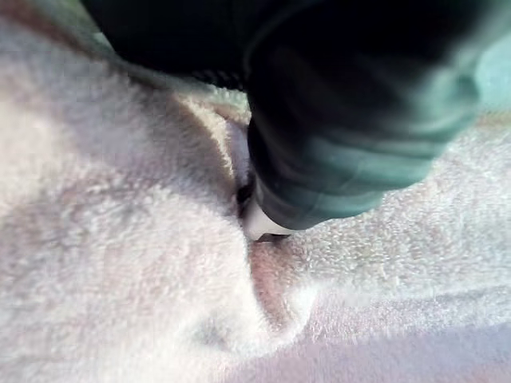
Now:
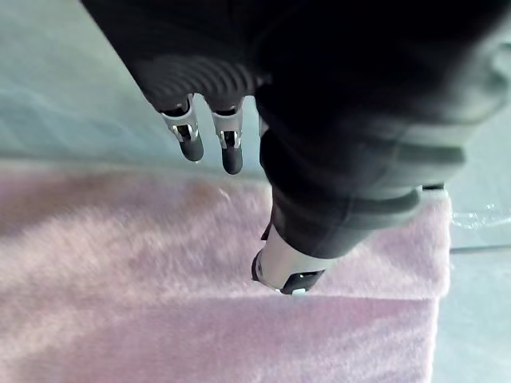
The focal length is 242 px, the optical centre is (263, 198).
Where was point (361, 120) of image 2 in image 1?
on the gripper
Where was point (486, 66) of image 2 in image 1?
moved
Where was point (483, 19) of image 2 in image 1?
on the gripper
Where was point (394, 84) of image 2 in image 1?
on the gripper
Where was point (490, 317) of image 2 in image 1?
out of view
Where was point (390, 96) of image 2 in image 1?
on the gripper
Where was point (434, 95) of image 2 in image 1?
on the gripper
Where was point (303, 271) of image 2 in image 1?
on the gripper
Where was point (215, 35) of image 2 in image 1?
on the gripper
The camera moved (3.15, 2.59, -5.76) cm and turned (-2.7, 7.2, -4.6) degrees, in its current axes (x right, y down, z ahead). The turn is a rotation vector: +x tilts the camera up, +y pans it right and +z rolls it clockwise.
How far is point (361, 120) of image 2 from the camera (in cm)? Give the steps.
In image 1: it moves with the camera, so can't triangulate
Depth by eye ≈ 5.3 cm
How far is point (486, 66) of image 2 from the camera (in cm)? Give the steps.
In image 1: it moved, so can't triangulate
Depth by eye ≈ 4.8 cm
